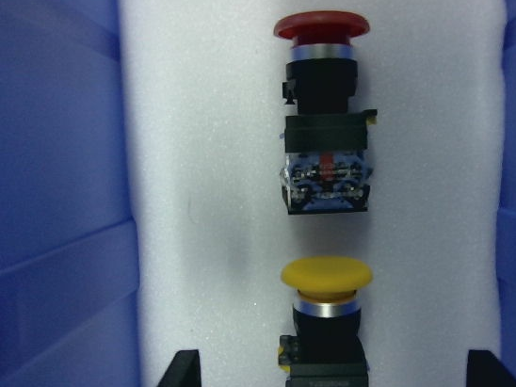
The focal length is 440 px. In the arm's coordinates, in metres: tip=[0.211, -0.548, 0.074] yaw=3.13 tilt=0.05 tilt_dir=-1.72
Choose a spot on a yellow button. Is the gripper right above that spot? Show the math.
Yellow button: pixel (325, 273)
Going straight down, the gripper lands at: (333, 336)
Gap right in the image ~ -0.003 m
Gap up in the image ~ 0.026 m
Image right, in the arm's axes = (cos(yaw), sin(yaw)) = (cos(3.13), sin(3.13)) = (-1.000, 0.012)
Image up, in the arm's axes = (-sin(yaw), cos(yaw)) = (-0.012, -1.000)
Move = gap right * image right + gap up * image up = -0.003 * (-1.000, 0.012) + 0.026 * (-0.012, -1.000) = (0.003, -0.026) m
Goal = tip + move = (0.211, -0.548) + (0.003, -0.026) = (0.214, -0.574) m
Distance to move = sqrt(0.003**2 + (-0.026)**2) = 0.026 m
Lined up (within 0.02 m)? 0.026 >= 0.02, so no
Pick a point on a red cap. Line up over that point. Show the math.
Red cap: pixel (316, 26)
Going straight down, the gripper lands at: (333, 336)
Gap right in the image ~ -0.005 m
Gap up in the image ~ 0.123 m
Image right, in the arm's axes = (cos(yaw), sin(yaw)) = (cos(3.13), sin(3.13)) = (-1.000, 0.012)
Image up, in the arm's axes = (-sin(yaw), cos(yaw)) = (-0.012, -1.000)
Move = gap right * image right + gap up * image up = -0.005 * (-1.000, 0.012) + 0.123 * (-0.012, -1.000) = (0.004, -0.123) m
Goal = tip + move = (0.211, -0.548) + (0.004, -0.123) = (0.215, -0.671) m
Distance to move = sqrt(0.004**2 + (-0.123)**2) = 0.123 m
Lined up to begin with (within 0.02 m)? 0.123 >= 0.02, so no
